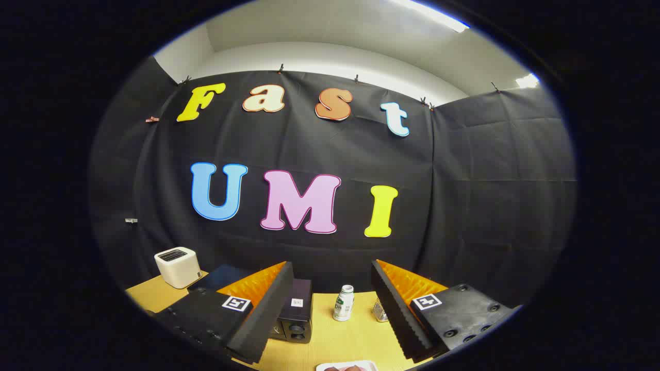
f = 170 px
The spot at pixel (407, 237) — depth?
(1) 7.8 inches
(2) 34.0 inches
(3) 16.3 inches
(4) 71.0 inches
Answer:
(2)
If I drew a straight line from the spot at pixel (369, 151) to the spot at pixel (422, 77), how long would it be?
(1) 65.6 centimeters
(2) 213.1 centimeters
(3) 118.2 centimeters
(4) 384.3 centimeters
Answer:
(3)
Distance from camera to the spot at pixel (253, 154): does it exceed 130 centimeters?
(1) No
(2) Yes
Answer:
(1)
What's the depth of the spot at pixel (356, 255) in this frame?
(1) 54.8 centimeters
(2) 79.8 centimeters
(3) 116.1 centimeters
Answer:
(2)
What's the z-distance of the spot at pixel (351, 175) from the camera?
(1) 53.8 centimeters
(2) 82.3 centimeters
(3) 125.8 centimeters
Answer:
(2)
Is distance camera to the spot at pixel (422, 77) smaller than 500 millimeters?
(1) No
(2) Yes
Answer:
(1)
